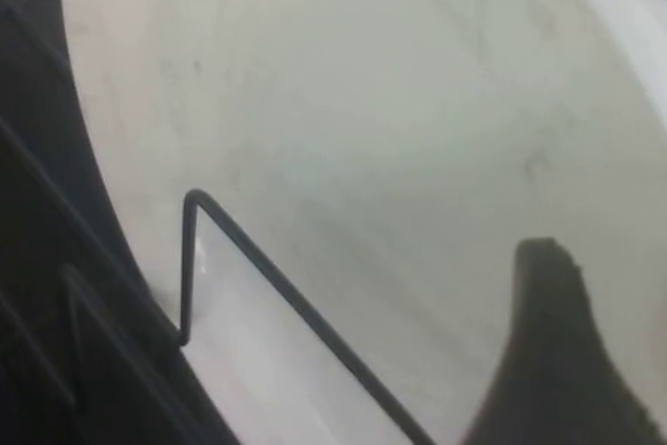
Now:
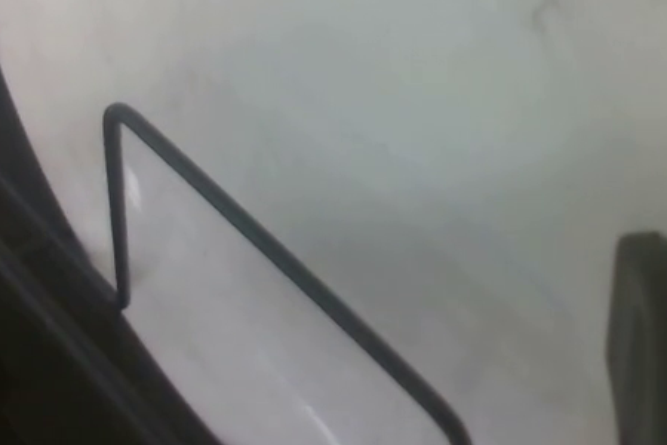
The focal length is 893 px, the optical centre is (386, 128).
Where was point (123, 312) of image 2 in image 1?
[182, 348]
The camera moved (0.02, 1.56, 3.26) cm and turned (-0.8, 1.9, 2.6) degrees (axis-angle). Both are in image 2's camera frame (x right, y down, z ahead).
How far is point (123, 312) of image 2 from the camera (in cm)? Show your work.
Same point in image 1: (182, 348)
Lens distortion: small
Without the rotation = (182, 348) rotated by (0.8, -1.9, -2.6) degrees = (161, 346)
Disparity in x = 161 − 123 = 38 px
Pixels from centre = 161 − 386 = -225 px
Depth = (focal length × move right − pixels from centre × move ahead) / disparity = (893 × 0.02 − (-225) × 3.26) / 38 = (17.86 − (-733.5)) / 38 = 751.36 / 38 = 19.8 cm
